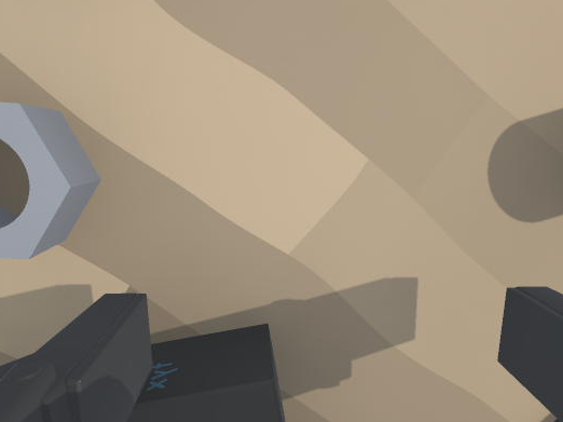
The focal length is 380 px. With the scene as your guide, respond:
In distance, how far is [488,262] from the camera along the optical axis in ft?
0.42

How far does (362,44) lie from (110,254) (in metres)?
0.10

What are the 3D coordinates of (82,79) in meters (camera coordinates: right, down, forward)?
(-0.057, -0.038, 0.109)

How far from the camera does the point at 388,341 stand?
0.13 meters

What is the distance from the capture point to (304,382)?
0.13 meters

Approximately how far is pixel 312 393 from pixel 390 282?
48 millimetres

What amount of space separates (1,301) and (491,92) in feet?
0.54

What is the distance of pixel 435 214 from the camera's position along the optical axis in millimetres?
124

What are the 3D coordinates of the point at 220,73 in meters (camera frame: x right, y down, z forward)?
(-0.018, -0.040, 0.112)

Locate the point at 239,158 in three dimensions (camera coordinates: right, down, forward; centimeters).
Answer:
(-1.3, -1.6, 11.6)

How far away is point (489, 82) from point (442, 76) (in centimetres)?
1.5

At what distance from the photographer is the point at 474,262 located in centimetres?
12.9

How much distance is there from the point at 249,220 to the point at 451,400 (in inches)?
3.85

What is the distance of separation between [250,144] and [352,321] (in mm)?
67

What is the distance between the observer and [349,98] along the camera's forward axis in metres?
0.12

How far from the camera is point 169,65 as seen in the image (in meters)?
0.11

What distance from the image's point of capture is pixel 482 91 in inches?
4.69

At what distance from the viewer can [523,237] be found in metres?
0.13
